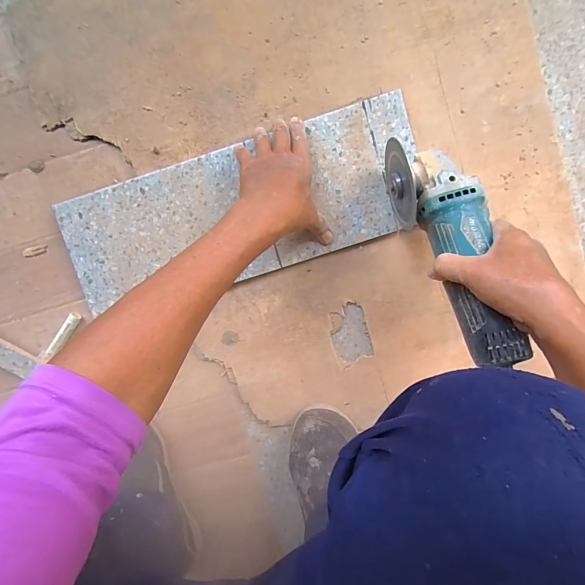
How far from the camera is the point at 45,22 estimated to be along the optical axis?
1.514ft

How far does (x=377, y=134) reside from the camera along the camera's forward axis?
17.46 inches

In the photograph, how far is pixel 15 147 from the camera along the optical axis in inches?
19.05

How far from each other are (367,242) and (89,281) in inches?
15.50

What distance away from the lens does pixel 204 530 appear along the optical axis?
524mm

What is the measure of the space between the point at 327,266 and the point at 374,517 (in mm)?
337

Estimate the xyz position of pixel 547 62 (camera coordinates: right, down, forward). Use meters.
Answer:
(0.336, -0.303, 0.447)

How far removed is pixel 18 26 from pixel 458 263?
65.2 centimetres

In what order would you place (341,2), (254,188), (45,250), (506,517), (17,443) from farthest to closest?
(45,250)
(341,2)
(254,188)
(17,443)
(506,517)

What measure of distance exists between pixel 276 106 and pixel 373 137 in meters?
0.14

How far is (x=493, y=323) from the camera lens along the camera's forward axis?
13.11 inches

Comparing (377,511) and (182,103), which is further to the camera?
(182,103)

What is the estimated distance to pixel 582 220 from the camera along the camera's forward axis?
0.46 metres

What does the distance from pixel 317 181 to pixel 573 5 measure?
1.304 feet

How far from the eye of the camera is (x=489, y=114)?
0.44 meters

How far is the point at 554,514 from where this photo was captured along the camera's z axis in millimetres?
123

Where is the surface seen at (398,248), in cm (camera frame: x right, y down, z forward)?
(14.6, -6.1, 46.6)

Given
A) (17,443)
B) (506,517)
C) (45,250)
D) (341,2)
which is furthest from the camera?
(45,250)

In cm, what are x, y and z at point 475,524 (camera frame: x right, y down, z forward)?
(7.3, 9.2, 13.5)

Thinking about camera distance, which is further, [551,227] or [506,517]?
[551,227]

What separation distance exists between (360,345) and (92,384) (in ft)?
1.17

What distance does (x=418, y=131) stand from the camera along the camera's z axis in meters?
0.45

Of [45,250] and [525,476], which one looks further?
[45,250]
